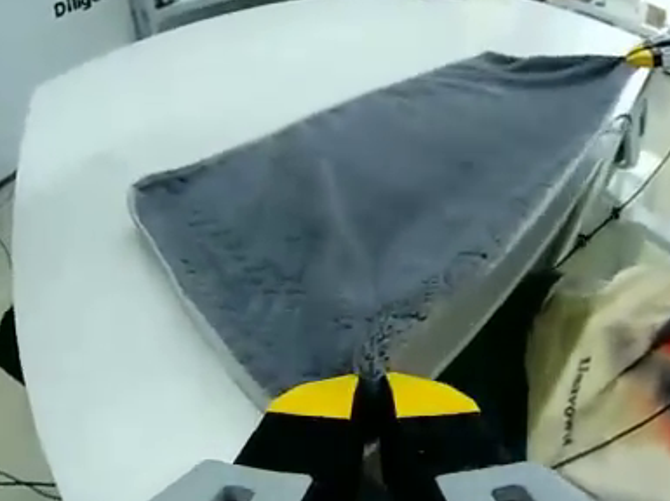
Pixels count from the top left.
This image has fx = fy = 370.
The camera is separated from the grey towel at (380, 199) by 247 mm.
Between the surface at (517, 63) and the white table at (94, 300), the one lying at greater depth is the surface at (517, 63).
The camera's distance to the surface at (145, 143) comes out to 418 mm.
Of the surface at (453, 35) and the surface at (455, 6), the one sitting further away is the surface at (455, 6).
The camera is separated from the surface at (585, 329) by 372 mm.
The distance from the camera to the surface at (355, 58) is 600 mm.
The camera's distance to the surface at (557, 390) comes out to 342 mm.
